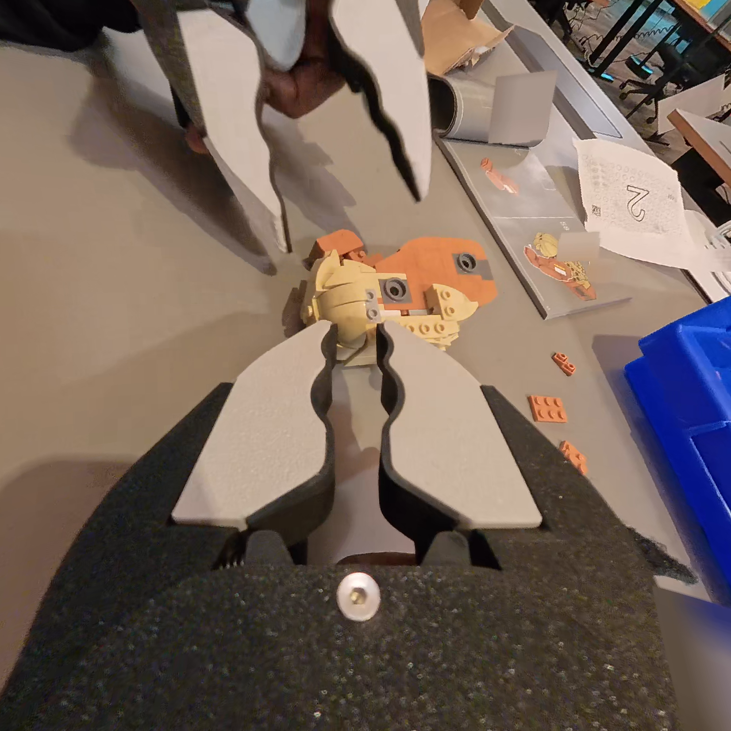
**What's the camera's distance to point (124, 263) in cm?**
Roughly 16.2 cm.

**Work out how far point (378, 457) is from the camera's viewpoint. Give it in cm.**
Roughly 17.1 cm.

**Could you estimate how far point (603, 359) is from the camera in cm?**
Roughly 27.2 cm.

**Depth of point (450, 719) from the viewer in cm?**
Roughly 4.2 cm.

**Report the depth value at point (405, 189). Give it in cm.**
Roughly 26.7 cm.

**Quick one: depth of point (464, 128) in cm?**
Roughly 30.2 cm.

**Depth estimate for point (112, 281), please. Give it in cm.**
Roughly 15.6 cm.

**Using depth, how far is point (378, 457) from point (464, 128) in cm?**
Roughly 29.3 cm.

